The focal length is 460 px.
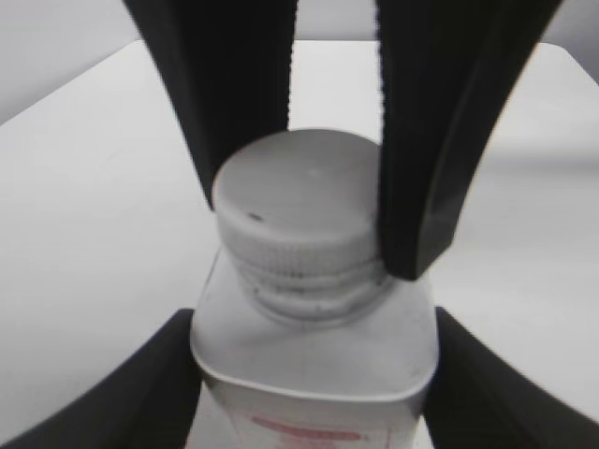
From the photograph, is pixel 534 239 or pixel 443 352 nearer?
pixel 443 352

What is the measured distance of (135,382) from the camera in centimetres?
8.5

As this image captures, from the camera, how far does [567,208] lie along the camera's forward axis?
324mm

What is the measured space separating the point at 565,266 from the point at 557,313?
1.69 inches

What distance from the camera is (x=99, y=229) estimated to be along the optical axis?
0.30 m

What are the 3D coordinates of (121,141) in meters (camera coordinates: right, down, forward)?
(-0.153, -0.059, 0.391)

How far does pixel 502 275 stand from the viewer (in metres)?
0.27

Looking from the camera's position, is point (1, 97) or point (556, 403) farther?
point (1, 97)

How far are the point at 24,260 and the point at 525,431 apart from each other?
0.953 ft

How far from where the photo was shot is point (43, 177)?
0.35 m

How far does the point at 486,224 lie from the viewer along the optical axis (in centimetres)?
30.7

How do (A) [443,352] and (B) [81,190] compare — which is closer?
(A) [443,352]

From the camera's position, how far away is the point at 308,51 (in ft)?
1.90

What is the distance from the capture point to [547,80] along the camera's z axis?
0.51 meters

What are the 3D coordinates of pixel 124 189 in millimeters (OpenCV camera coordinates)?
(-131, -16, 339)

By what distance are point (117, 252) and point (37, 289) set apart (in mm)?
47

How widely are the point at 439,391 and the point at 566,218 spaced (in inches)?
10.33

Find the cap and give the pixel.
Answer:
[300,210]
